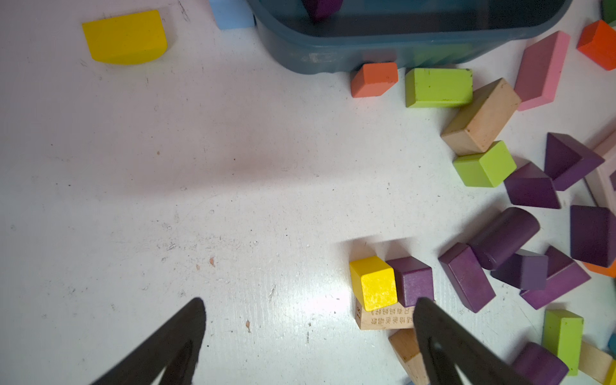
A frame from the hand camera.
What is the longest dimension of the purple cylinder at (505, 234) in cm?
6.3 cm
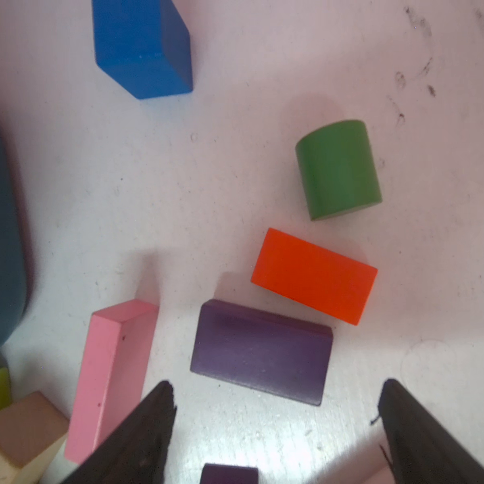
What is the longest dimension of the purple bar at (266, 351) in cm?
6.1 cm
